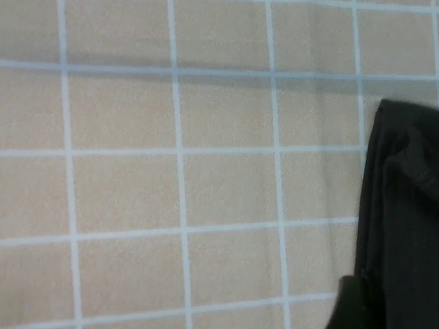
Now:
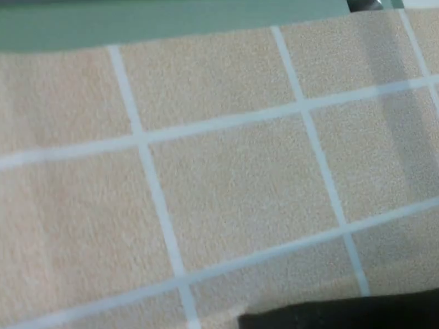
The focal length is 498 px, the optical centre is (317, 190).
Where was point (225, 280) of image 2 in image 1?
[378, 82]
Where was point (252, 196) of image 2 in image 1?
[399, 47]
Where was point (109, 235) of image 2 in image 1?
[334, 45]
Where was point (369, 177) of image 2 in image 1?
out of view
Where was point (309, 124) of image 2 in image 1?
[435, 20]
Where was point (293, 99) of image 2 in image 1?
[430, 4]
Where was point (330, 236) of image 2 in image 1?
[430, 78]
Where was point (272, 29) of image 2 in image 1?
out of view
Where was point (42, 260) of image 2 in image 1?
[307, 46]
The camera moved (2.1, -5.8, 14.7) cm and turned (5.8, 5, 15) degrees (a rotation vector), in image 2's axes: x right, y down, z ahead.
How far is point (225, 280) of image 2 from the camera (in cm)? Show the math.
Same point in image 1: (378, 82)
Lens distortion: small
With the camera's turn undone = (378, 82) rotated by (-5.8, -5, -15) degrees = (311, 127)
Disparity in y = 127 - 280 = -153 px
Pixels from centre = 127 - 190 = -63 px
Depth = (focal length × move down - pixels from centre × move ahead) / disparity = (498 × (-5.8) - (-63) × 14.7) / (-153) = (-2888.4 - (-926.1)) / (-153) = -1962.3 / (-153) = 12.8 cm
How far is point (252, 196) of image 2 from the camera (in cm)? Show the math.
Same point in image 1: (399, 47)
Lens distortion: small
With the camera's turn undone = (399, 47) rotated by (-5.8, -5, -15) degrees = (322, 90)
Disparity in y = 90 - 196 = -106 px
Pixels from centre = 90 - 190 = -100 px
Depth = (focal length × move down - pixels from centre × move ahead) / disparity = (498 × (-5.8) - (-100) × 14.7) / (-106) = (-2888.4 - (-1470)) / (-106) = -1418.4 / (-106) = 13.4 cm
